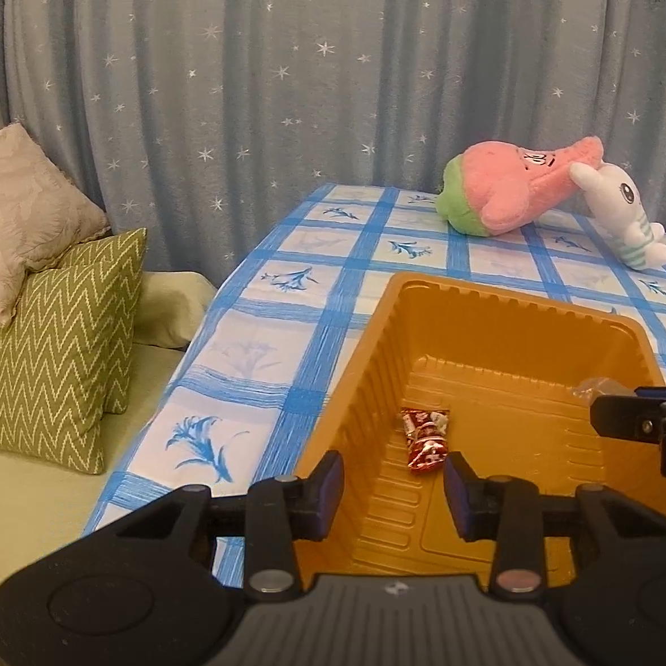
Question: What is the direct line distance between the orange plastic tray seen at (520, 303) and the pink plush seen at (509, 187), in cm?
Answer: 24.5 centimetres

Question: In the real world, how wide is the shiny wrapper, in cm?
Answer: 2.6 centimetres

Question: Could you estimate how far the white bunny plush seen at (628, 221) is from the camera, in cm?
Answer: 48.7 centimetres

